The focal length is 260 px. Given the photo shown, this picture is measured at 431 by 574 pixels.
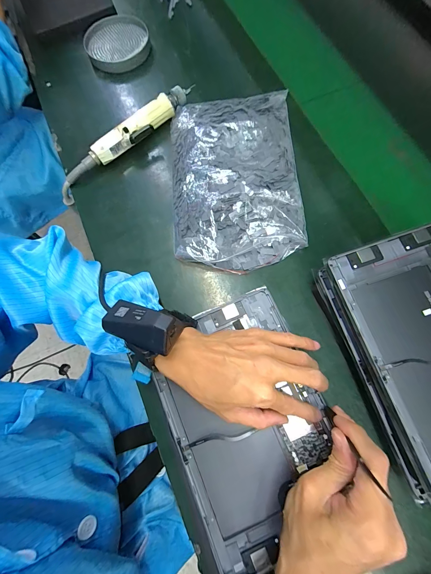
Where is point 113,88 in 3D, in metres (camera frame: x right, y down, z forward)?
(-0.183, -0.355, 0.463)

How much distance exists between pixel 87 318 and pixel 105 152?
0.877ft

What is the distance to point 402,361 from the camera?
0.269 m

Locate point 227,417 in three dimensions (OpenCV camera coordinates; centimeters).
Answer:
(1.2, 13.3, 26.2)

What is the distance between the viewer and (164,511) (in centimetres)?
40.0

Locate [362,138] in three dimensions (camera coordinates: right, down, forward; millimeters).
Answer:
(252, -255, 443)

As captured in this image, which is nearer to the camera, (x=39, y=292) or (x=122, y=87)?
(x=39, y=292)

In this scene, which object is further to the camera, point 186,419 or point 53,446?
point 186,419

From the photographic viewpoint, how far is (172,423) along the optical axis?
289 mm

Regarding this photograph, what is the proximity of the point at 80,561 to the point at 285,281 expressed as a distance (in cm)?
34.1

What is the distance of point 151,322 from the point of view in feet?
0.728

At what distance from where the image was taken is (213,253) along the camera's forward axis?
0.344m

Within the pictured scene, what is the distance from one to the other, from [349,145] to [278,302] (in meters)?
0.326

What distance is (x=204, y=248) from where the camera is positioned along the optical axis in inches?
13.56

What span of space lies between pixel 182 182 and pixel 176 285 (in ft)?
0.500

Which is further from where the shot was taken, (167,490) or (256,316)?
(167,490)

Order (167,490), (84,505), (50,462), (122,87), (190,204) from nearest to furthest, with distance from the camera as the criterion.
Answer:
(50,462) < (84,505) < (190,204) < (167,490) < (122,87)

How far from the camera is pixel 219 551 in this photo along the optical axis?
10.18 inches

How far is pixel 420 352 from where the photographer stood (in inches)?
10.65

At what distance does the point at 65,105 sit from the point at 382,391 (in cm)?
65.3

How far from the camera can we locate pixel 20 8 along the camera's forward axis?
46.3 cm

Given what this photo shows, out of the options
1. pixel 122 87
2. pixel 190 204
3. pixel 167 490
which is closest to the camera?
pixel 190 204

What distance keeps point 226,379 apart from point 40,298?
0.689 ft
